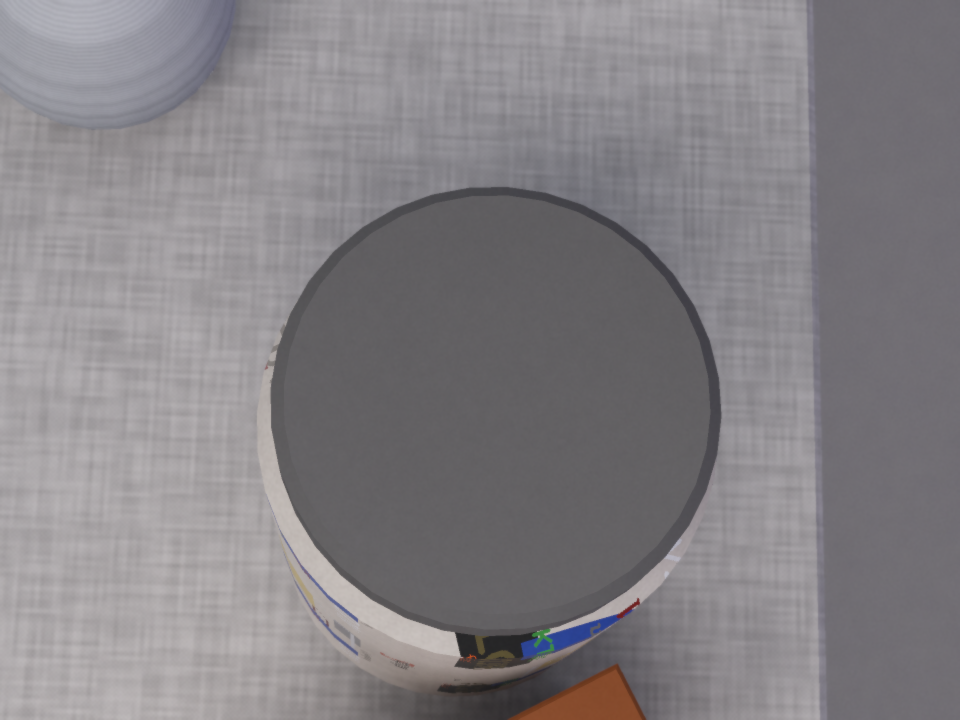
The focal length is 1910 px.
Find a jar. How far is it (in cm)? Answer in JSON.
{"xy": [485, 436], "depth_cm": 27.7}
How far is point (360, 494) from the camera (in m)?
0.27
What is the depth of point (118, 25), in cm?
37.3
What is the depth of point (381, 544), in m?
0.27
